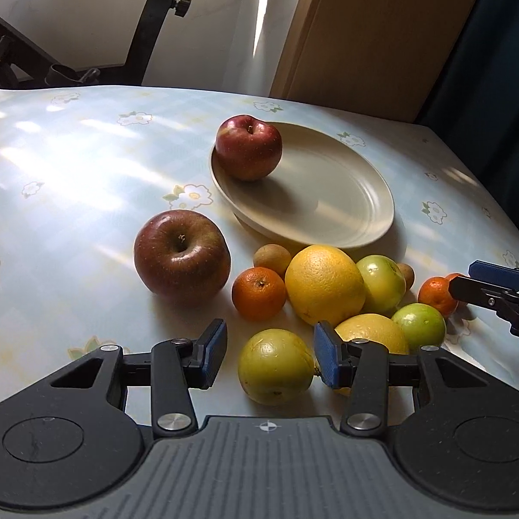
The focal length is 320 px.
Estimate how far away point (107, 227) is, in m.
0.251
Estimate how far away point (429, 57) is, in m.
0.504
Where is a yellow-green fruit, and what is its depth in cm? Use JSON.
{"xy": [275, 366], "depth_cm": 17.0}
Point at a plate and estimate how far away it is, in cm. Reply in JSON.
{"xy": [331, 200], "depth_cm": 34.2}
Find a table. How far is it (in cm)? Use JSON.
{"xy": [38, 166], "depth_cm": 27.3}
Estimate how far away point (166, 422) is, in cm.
6.1
